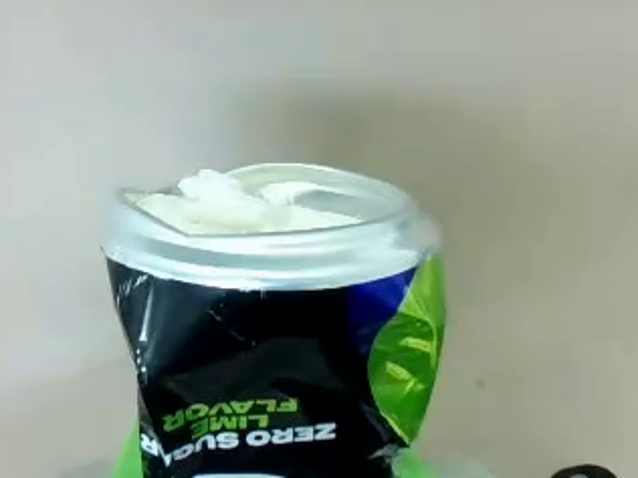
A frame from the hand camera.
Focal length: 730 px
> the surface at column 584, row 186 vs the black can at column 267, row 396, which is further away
The surface at column 584, row 186
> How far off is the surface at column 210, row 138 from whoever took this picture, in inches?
Around 8.8 in
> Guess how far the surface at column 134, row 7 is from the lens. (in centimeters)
Around 21.4 cm
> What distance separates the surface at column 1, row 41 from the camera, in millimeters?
Around 215 mm
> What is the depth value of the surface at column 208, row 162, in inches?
Around 8.9 in
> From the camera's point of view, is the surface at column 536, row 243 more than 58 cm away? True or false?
False
